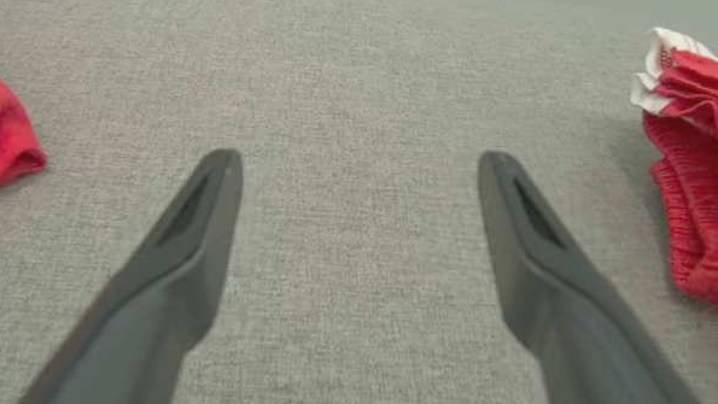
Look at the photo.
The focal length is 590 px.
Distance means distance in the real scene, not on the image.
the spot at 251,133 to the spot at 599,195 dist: 6 in
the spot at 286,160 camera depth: 9 in
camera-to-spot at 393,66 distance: 11 in
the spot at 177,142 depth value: 9 in
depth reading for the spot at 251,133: 9 in
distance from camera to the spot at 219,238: 4 in
